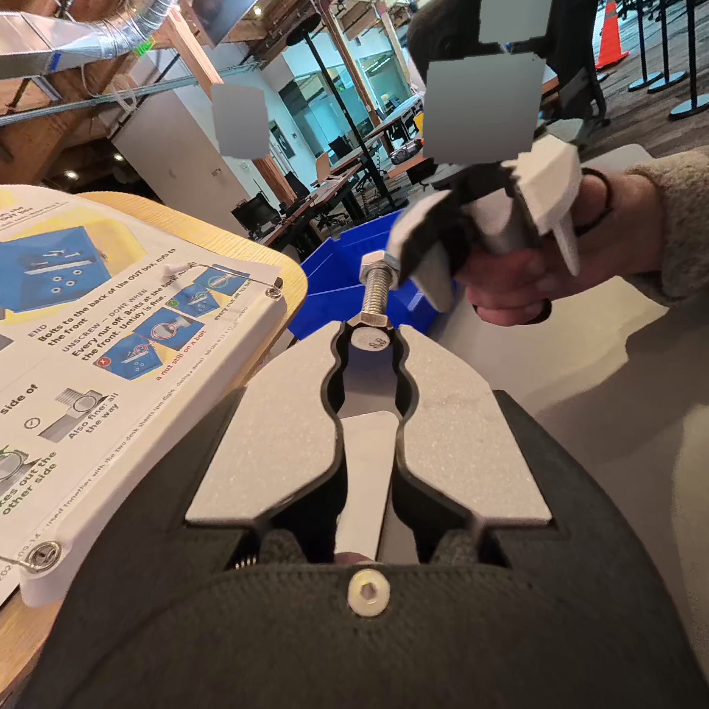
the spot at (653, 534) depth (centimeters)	17.8
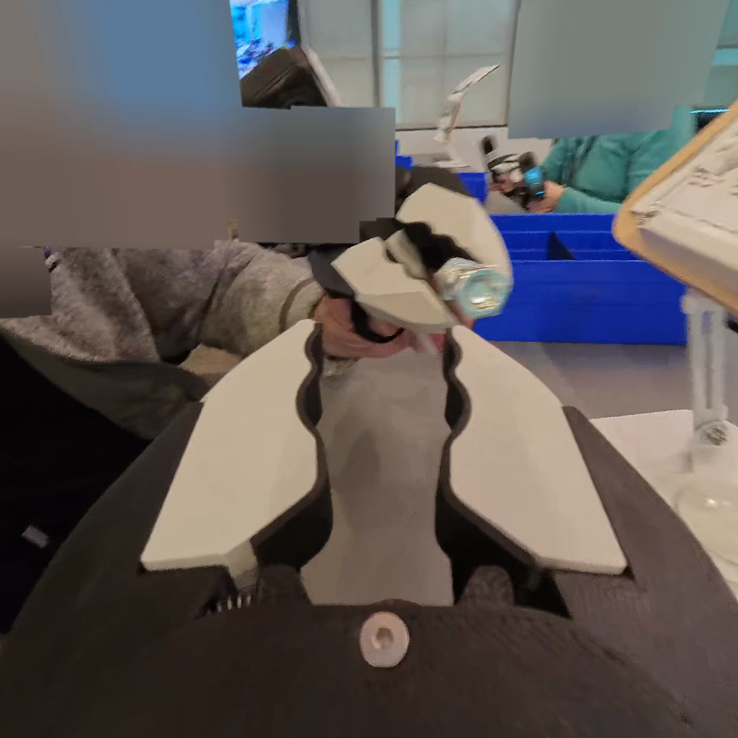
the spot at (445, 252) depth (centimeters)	18.7
